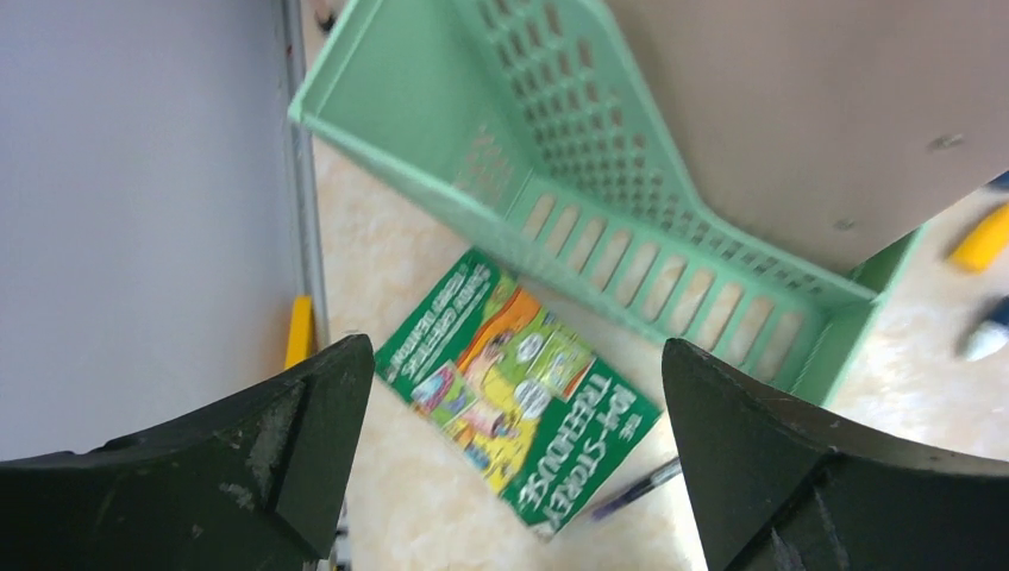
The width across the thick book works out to 12.3 centimetres.
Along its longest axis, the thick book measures 19.3 centimetres.
